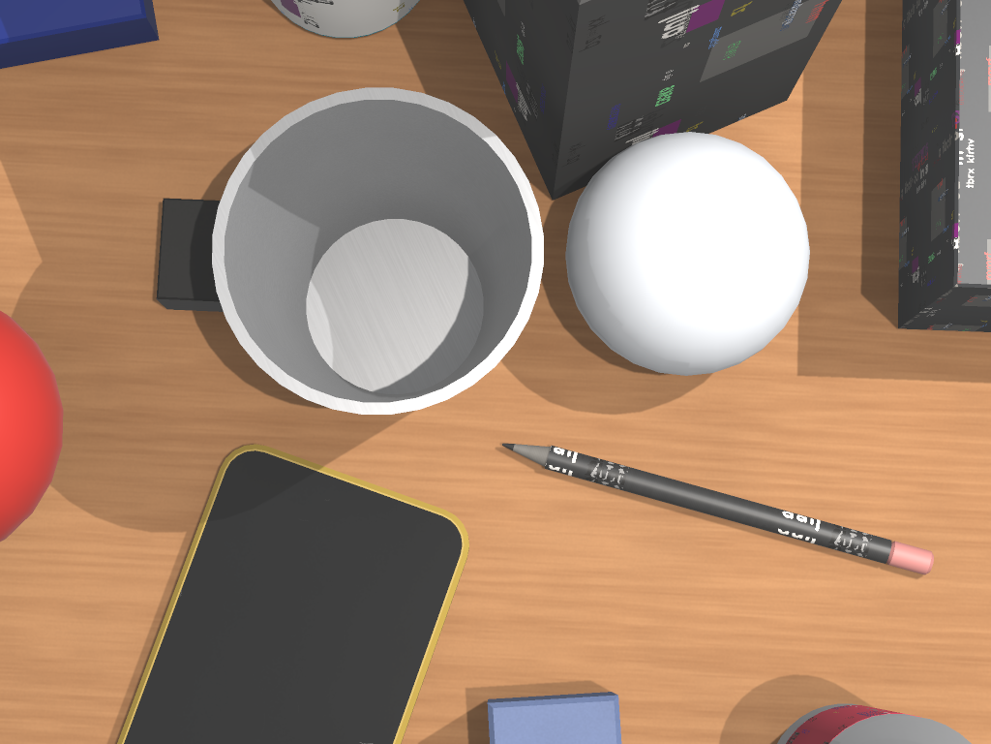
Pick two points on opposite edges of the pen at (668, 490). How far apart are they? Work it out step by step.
True span ≈ 12.6 cm
Edge pixels: (502, 444), (932, 564)
Apparent span = √((932 − 502)² + (564 − 444)²) = 446 px
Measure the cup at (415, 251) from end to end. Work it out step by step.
True span ≈ 8.1 cm
Edge pixels: (212, 251), (543, 251)
Apparent span = 543 − 212 = 331 px
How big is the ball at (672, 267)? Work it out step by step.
True span ≈ 6.5 cm
Edge pixels: (601, 339), (772, 167)
Apparent span = √((772 − 601)² + (339 − 167)²) = 243 px
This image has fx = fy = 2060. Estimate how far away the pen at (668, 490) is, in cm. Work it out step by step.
Distance from the camera = focal length × true span / apparent span = 2060 × 12.6 / 446 = 58.2 cm
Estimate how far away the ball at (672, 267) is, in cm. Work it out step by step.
Distance from the camera = focal length × true span / apparent span = 2060 × 6.5 / 243 = 55.1 cm
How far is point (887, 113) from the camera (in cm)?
60.6
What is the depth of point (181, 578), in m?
0.581
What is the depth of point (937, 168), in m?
0.551
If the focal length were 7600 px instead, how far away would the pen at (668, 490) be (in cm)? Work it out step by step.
Distance from the camera = focal length × true span / apparent span = 7600 × 12.6 / 446 = 214.7 cm
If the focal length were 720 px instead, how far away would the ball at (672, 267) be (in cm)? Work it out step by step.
Distance from the camera = focal length × true span / apparent span = 720 × 6.5 / 243 = 19.3 cm
